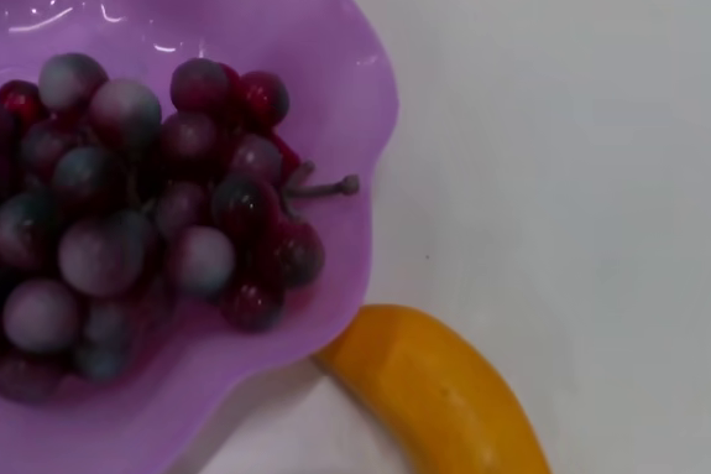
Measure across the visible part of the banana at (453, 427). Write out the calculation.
Real span ≈ 3.6 cm
Edge pixels: (409, 458), (509, 388)
Span in the image = √((509 - 409)² + (458 - 388)²) = 122 px
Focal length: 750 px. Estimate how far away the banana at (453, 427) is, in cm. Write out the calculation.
Distance from the camera = focal length × real span / span in the image = 750 × 3.6 / 122 = 22.1 cm
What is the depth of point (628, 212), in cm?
28.7
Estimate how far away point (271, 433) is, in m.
0.237
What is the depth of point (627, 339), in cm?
27.0
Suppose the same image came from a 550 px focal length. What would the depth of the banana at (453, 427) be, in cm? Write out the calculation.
Distance from the camera = focal length × real span / span in the image = 550 × 3.6 / 122 = 16.2 cm
